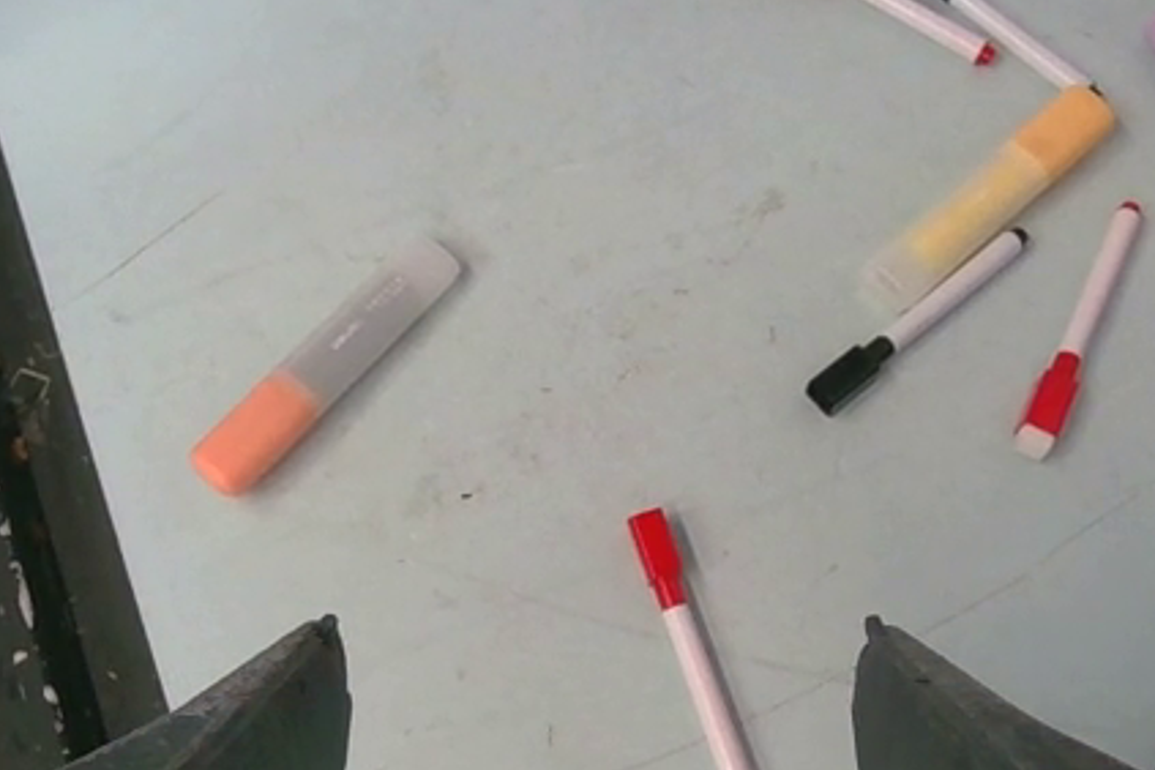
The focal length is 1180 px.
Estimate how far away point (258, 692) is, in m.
0.12
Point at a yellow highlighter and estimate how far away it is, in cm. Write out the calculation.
Location: (1071, 129)
Endpoints: (876, 299), (1102, 98)
Apparent size = √((1102 − 876)² + (299 − 98)²) = 302 px
True size ≈ 11.8 cm
Distance = focal length × true size ÷ apparent size = 1180 × 11.8 ÷ 302 = 46.1 cm
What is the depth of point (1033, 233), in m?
0.44
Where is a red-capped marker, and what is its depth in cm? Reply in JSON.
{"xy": [653, 528], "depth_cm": 39.6}
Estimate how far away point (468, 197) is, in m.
0.45
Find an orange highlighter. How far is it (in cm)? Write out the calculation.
Location: (386, 307)
Endpoints: (208, 481), (440, 250)
Apparent size = √((440 − 208)² + (481 − 250)²) = 327 px
True size ≈ 11.8 cm
Distance = focal length × true size ÷ apparent size = 1180 × 11.8 ÷ 327 = 42.6 cm
